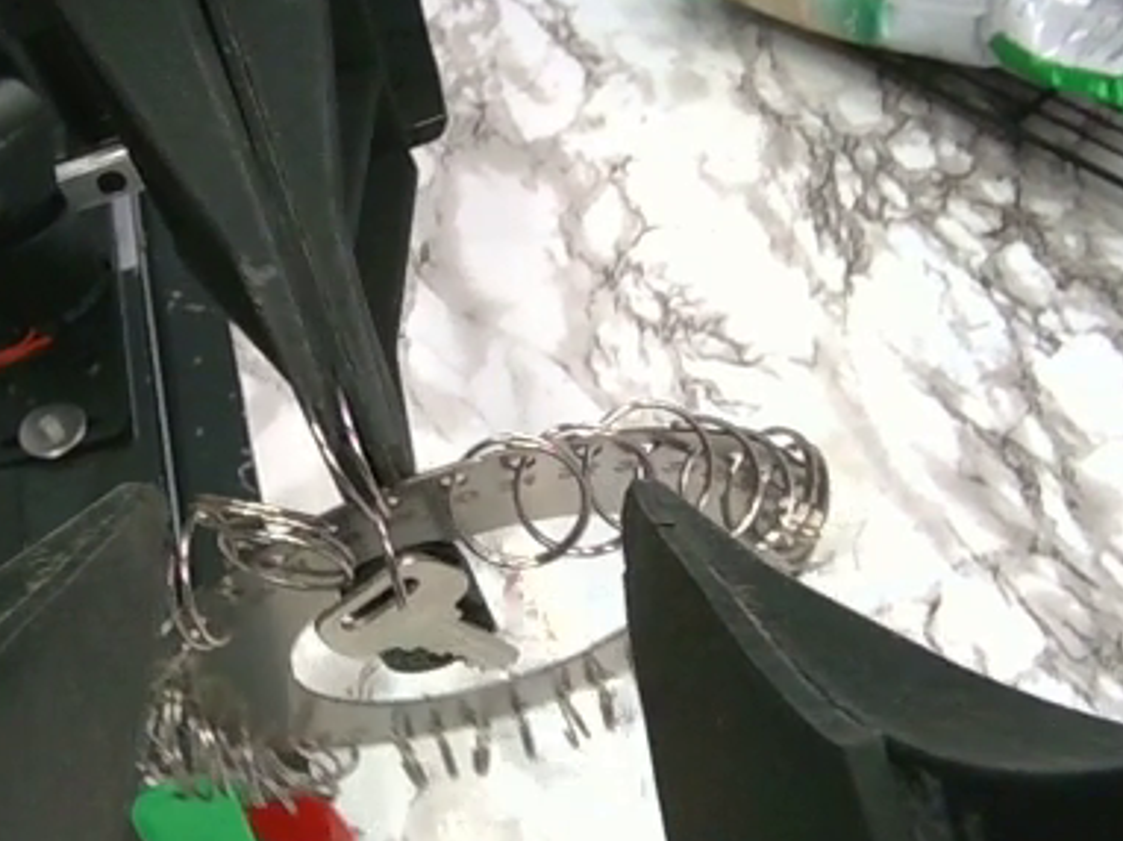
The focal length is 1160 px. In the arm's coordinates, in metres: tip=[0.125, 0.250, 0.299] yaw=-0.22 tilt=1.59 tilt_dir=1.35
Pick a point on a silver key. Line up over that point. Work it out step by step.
Silver key: pixel (374, 621)
Spot straight below the gripper: (418, 674)
Gap right in the image ~ -0.006 m
Gap up in the image ~ 0.005 m
Image right, in the arm's axes = (cos(yaw), sin(yaw)) = (cos(-0.22), sin(-0.22)) = (0.976, -0.218)
Image up, in the arm's axes = (-sin(yaw), cos(yaw)) = (0.218, 0.976)
Move = gap right * image right + gap up * image up = -0.006 * (0.976, -0.218) + 0.005 * (0.218, 0.976) = (-0.005, 0.006) m
Goal = tip + move = (0.125, 0.250) + (-0.005, 0.006) = (0.120, 0.256) m
Distance to move = sqrt((-0.005)**2 + 0.006**2) = 0.008 m
Lined up before the move (within 0.02 m)? 0.008 < 0.02, so yes
